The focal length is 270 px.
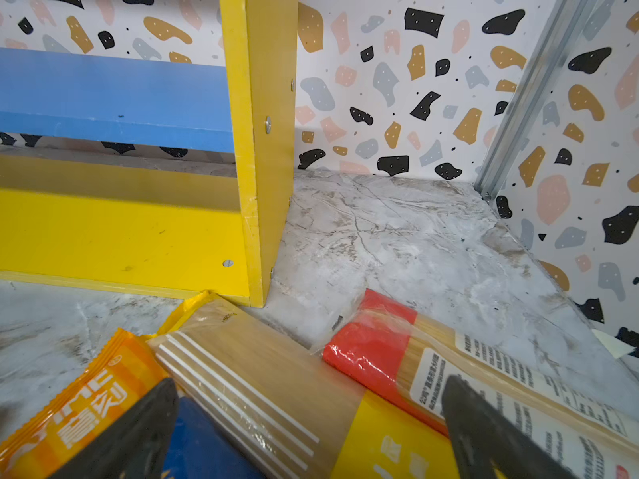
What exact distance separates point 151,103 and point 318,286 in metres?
0.189

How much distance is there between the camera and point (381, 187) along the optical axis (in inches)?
16.77

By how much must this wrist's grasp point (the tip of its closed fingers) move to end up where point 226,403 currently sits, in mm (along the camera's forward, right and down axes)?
(50, -46, 33)

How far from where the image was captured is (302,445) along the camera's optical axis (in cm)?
13.2

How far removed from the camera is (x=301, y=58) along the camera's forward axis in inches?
15.79

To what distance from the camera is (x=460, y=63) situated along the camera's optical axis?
1.313 ft

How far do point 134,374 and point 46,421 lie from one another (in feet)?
0.129

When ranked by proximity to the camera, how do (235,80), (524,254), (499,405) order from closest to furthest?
(235,80), (499,405), (524,254)

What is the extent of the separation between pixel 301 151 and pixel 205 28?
214 millimetres

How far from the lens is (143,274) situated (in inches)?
9.41

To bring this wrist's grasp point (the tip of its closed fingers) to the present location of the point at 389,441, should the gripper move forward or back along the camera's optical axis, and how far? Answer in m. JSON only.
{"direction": "forward", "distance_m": 0.042}

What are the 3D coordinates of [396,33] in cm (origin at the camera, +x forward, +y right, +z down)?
(38.1, 10.8, -27.2)

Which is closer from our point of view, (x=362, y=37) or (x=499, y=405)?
(x=499, y=405)

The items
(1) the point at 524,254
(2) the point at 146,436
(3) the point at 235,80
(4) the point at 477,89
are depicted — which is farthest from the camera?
(4) the point at 477,89

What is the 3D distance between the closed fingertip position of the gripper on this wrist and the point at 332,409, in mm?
65

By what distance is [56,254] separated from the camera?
0.249 m

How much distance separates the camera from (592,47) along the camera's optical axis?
1.121 feet

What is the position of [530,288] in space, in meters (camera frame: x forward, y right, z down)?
(0.286, 0.217, 0.048)

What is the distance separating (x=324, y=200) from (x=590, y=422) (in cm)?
30.6

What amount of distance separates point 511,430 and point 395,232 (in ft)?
0.906

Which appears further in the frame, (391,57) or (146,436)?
(391,57)

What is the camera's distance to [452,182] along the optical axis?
0.456 m

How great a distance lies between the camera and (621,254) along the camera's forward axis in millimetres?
299

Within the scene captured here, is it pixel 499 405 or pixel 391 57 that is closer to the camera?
pixel 499 405

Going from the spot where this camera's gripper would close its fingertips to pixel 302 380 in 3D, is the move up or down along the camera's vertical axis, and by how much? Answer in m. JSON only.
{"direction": "down", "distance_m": 0.029}

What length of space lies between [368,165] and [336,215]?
178 millimetres

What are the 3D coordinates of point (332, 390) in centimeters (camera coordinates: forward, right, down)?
(15.8, 0.7, 8.3)
